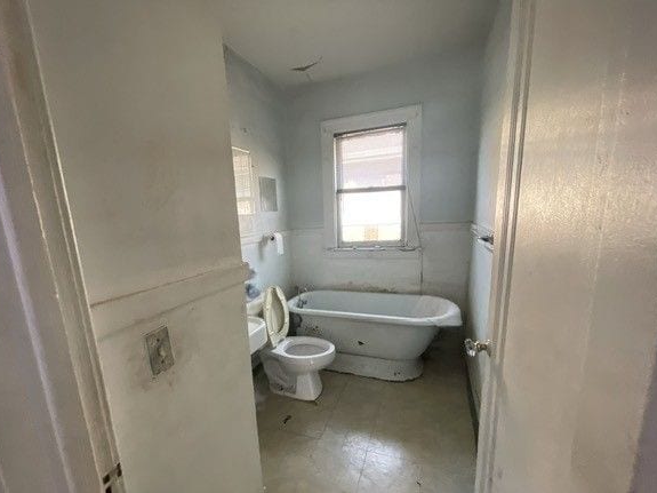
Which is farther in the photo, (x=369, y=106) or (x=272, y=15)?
(x=369, y=106)

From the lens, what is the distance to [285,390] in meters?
2.08

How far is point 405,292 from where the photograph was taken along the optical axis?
2.75m

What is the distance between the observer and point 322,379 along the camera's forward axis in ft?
7.53

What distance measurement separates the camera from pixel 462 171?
245 cm

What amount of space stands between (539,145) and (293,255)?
2.58m

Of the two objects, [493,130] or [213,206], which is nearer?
[213,206]

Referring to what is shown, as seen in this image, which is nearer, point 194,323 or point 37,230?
point 37,230

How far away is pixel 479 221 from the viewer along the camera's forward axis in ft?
6.85

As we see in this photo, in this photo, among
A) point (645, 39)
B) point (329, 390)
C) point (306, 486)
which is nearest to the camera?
point (645, 39)

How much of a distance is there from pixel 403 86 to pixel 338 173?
97cm

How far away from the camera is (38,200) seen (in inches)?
14.7

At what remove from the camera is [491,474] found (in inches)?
33.4

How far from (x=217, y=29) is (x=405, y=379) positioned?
8.24 ft

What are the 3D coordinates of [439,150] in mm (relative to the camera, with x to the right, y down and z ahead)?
(1006, -882, 2486)

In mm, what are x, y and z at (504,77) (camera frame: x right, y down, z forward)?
(961, -932, 1511)

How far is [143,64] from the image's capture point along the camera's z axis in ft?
2.01

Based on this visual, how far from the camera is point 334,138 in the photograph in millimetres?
2712

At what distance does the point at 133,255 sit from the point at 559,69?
961mm

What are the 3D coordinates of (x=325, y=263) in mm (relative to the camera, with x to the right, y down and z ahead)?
(-55, 194, 2930)

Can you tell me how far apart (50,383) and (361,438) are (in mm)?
1785

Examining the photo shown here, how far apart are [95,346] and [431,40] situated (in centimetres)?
277

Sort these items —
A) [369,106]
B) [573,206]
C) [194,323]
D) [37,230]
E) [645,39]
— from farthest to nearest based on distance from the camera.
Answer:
[369,106] > [194,323] > [573,206] > [37,230] > [645,39]
